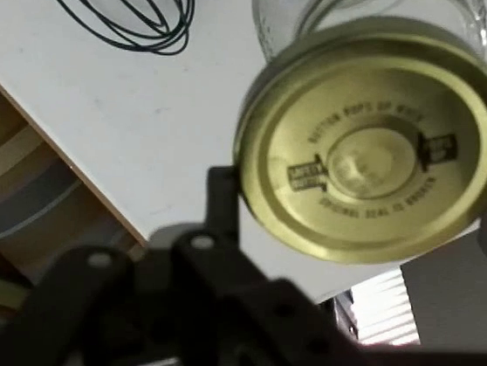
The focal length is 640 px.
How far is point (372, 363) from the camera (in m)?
0.083
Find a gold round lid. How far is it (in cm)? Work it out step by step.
Pixel: (377, 131)
Opposite edges: (374, 17), (374, 262)
Span in the image = 262 - 17 = 245 px
Physical span ≈ 6.1 cm
Distance = focal length * physical span / span in the image = 640 * 6.1 / 245 = 15.9 cm
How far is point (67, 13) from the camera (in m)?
0.373
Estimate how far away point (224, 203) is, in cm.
13.9
